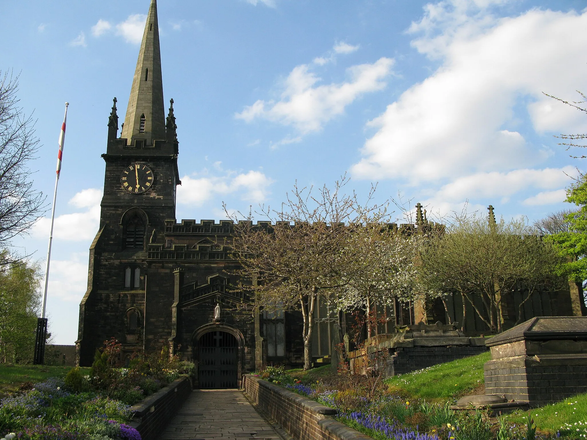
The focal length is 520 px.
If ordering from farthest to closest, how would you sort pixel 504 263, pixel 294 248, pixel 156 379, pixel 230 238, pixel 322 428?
pixel 230 238, pixel 504 263, pixel 294 248, pixel 156 379, pixel 322 428

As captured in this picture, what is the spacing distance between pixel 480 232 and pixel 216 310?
586 inches

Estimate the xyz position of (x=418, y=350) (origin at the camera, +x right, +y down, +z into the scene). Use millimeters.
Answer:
(3487, 3647, 14523)

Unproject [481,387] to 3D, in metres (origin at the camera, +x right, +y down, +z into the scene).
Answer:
(3.50, 3.11, 9.69)

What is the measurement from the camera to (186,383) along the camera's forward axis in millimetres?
22281

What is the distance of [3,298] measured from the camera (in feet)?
109

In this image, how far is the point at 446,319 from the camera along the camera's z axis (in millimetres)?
31562

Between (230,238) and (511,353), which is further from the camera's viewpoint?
(230,238)

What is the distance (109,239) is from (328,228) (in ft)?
66.2

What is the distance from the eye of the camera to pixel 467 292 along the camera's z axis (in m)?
30.0

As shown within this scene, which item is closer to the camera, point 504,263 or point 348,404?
point 348,404

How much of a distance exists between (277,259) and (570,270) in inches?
737

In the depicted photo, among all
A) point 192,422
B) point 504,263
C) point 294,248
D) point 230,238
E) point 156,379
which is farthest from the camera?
point 230,238

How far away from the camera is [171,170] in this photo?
41.2 m

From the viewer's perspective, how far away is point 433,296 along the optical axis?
2894 centimetres

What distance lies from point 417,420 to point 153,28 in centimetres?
4820

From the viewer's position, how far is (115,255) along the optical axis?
38.2 metres

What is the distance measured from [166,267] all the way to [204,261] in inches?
97.5

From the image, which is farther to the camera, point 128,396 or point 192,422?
point 192,422

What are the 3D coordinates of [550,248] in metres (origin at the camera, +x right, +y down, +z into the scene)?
(14.82, 1.65, 30.08)

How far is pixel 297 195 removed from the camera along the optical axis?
2420 cm

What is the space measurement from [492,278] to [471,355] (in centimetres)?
1276

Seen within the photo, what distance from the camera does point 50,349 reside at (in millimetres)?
41219
